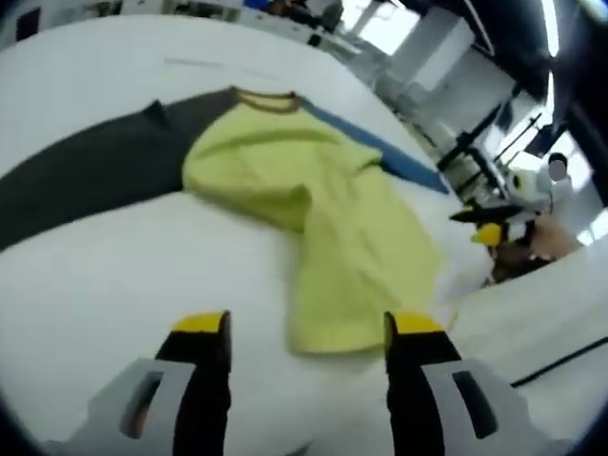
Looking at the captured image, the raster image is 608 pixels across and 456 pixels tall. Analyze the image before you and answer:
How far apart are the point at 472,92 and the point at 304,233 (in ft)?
16.42

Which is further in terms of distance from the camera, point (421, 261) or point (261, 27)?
point (261, 27)

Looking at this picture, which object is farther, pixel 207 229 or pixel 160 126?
pixel 160 126

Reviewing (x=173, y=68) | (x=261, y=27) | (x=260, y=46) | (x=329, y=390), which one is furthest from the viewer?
(x=261, y=27)

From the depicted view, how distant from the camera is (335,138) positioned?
1.148ft

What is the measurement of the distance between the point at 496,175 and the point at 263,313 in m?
0.73

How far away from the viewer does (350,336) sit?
170mm

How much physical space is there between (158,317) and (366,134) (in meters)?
0.47

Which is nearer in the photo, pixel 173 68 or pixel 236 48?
pixel 173 68

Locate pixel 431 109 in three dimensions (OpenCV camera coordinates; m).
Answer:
(2.687, -2.456, 3.792)

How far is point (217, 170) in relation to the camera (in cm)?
20.4

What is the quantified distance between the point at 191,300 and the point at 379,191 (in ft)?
0.96

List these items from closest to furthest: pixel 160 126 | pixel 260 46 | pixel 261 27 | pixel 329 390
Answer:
pixel 329 390, pixel 160 126, pixel 260 46, pixel 261 27

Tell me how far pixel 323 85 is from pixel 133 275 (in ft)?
1.99

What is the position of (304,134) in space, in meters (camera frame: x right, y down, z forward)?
(0.001, -0.136, 0.315)

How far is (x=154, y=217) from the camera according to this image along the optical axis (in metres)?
0.16

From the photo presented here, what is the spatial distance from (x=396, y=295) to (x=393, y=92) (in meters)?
3.56

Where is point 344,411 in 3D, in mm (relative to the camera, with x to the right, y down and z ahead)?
(32, 150, 139)

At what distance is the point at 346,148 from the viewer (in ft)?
1.13

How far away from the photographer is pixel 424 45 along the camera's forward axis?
8.498 feet

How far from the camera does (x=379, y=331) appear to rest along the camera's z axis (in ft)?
0.60

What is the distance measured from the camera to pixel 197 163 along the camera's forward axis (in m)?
0.20

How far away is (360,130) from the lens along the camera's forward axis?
1.435ft
